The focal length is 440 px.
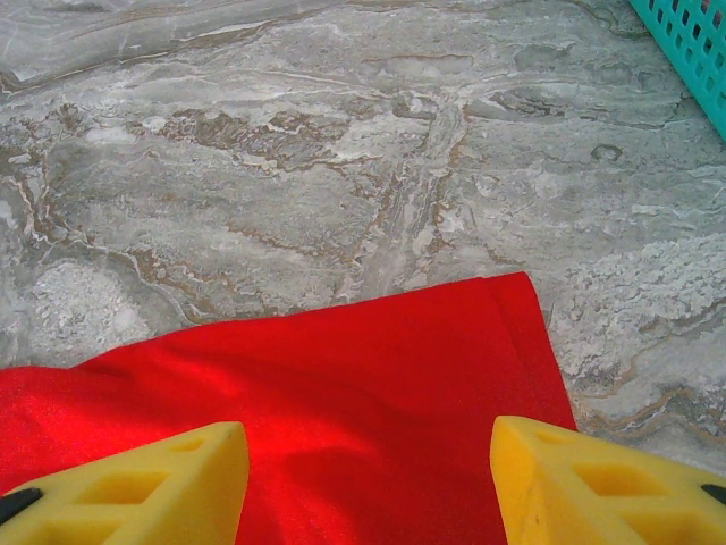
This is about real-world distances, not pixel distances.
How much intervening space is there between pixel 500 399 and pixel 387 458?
0.049 metres

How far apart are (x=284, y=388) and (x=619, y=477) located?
0.449 ft

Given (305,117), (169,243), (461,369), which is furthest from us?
(305,117)

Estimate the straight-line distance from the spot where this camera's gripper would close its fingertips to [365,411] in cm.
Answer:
8.7

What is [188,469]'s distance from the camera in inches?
2.75

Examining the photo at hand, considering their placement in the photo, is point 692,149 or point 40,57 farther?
point 40,57

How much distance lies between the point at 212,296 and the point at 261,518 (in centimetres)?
10.4

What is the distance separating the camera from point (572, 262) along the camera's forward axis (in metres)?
0.198

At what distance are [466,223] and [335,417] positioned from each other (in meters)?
0.109

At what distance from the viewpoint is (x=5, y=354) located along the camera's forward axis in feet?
0.729

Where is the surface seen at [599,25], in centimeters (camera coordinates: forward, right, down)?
(26.1, 14.0, -14.8)

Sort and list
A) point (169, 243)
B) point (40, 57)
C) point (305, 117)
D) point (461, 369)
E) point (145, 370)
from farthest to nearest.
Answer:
point (40, 57), point (305, 117), point (169, 243), point (145, 370), point (461, 369)

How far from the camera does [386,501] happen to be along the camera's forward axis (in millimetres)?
158

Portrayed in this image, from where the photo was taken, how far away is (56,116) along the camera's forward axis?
0.989 ft

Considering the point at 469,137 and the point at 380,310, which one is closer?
the point at 380,310

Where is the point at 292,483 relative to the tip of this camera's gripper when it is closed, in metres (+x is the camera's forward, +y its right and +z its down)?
(0.073, -0.028, 0.044)

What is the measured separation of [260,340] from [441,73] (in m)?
0.188

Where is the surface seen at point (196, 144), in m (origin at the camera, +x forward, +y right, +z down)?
(0.269, -0.102, -0.078)

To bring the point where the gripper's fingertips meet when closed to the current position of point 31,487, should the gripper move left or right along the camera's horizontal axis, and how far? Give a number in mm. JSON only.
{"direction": "left", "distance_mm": 51}

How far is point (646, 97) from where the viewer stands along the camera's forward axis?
0.233m

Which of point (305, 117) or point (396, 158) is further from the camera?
point (305, 117)

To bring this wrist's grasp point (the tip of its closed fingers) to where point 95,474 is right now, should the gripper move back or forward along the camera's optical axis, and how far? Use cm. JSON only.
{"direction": "back", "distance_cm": 2.4}

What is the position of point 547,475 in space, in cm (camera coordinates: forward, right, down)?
(6.7, 2.8, 3.1)

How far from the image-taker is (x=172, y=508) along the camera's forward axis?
0.201 feet

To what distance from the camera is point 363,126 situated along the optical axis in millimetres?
254

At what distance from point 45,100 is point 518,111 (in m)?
0.320

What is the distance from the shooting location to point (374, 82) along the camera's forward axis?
0.882 feet
